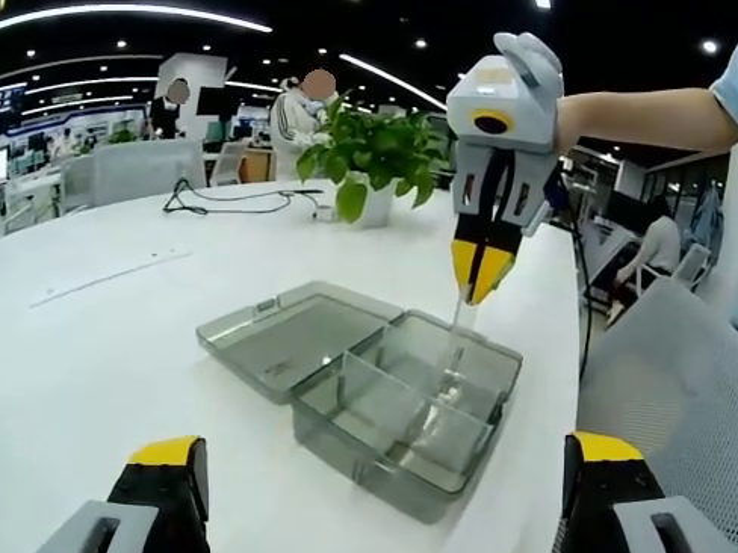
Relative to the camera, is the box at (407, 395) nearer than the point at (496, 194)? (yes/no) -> yes
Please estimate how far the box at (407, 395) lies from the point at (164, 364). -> approximately 8.2 inches
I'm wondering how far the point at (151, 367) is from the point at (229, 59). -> approximately 240.5 inches
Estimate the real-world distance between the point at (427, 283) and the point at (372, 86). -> approximately 218.3 inches
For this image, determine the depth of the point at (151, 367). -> approximately 8.7 inches
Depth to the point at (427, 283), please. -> approximately 18.9 inches
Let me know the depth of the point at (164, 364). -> approximately 9.0 inches
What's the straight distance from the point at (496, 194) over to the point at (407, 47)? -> approximately 195.6 inches
